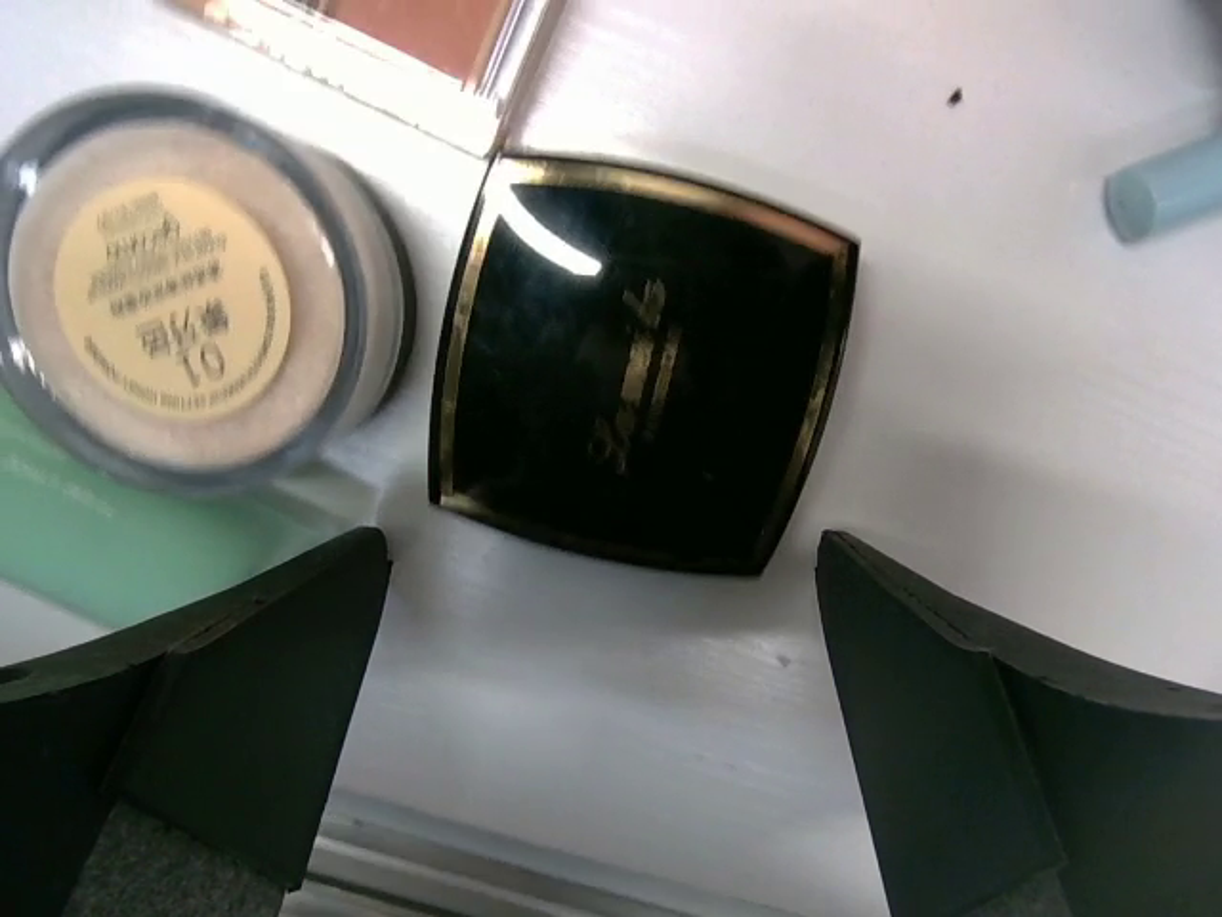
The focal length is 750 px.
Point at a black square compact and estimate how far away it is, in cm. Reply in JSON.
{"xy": [646, 323], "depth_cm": 12.2}
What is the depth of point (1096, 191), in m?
0.135
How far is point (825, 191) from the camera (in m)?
0.135
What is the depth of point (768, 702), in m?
0.159
